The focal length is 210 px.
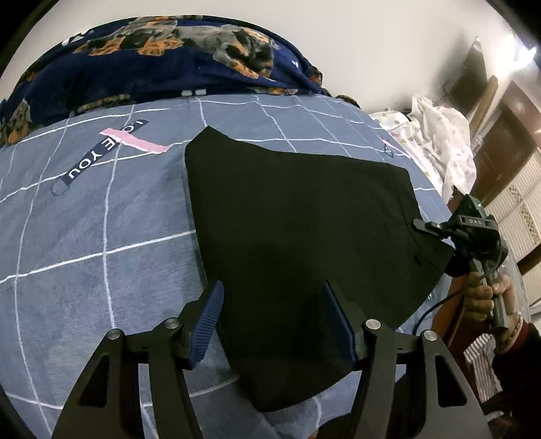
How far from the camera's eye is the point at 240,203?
0.575 ft

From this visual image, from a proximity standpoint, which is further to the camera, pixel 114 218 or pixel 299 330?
pixel 114 218

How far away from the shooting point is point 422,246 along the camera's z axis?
20.6 centimetres

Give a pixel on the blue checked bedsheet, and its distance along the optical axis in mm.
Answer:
(101, 230), 142 mm

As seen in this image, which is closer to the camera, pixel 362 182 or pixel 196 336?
pixel 196 336

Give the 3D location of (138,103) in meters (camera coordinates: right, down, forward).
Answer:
(-0.229, -0.216, 0.257)

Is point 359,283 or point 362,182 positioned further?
point 362,182

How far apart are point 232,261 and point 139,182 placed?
0.443 feet

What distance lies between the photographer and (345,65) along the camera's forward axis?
1.823 ft

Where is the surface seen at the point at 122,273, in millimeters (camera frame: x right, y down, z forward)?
(-119, 36, 133)

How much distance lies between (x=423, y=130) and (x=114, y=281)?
1224mm

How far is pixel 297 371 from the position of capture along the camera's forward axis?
112 millimetres

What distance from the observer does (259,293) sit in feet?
0.45

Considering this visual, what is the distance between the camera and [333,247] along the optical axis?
17.1 cm

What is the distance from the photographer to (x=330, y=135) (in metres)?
0.37

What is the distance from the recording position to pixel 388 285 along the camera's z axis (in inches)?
6.56

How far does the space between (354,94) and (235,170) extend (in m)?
0.81

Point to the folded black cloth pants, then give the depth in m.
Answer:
[298, 216], 0.179 m

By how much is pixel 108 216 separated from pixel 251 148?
165 mm
